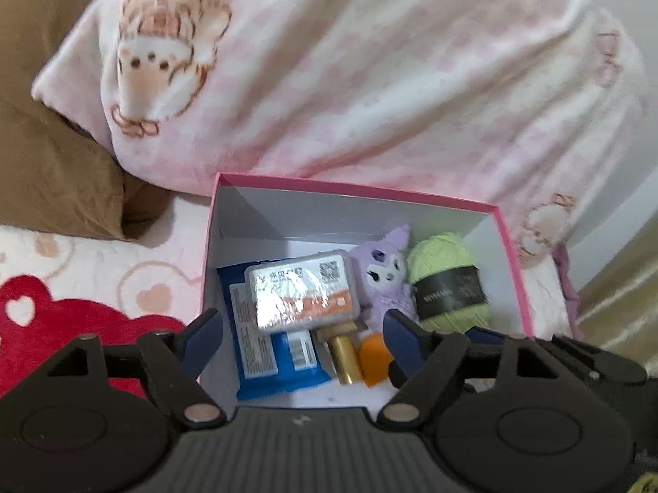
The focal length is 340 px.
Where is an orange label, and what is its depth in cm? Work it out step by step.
Location: (303, 291)
Edges: (251, 303), (355, 284)
Size in pixels = sqrt((355 - 251)^2 + (303 - 284)^2) = 106 px
Physical size ≈ 8.7 cm
Distance from the camera = focal length * physical size / size in pixels = 340 * 8.7 / 106 = 27.9 cm
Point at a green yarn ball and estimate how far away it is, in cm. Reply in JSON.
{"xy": [448, 284], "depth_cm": 30.2}
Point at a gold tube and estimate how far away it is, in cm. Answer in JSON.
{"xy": [343, 355], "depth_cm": 29.3}
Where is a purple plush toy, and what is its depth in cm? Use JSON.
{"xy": [384, 280], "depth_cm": 31.4}
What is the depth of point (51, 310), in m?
0.26
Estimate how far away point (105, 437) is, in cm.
4.7
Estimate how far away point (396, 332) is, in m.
0.13
